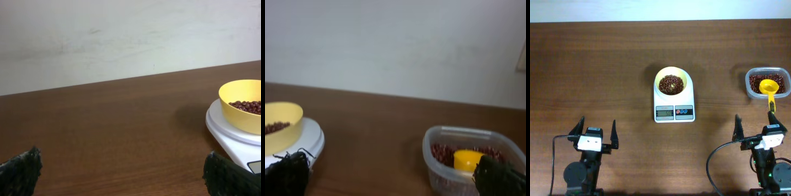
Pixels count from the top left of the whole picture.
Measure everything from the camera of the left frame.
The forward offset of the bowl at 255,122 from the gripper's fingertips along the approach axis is 148 millimeters.
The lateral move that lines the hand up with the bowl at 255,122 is 194 millimeters right.
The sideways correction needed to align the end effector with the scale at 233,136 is 181 millimeters right.
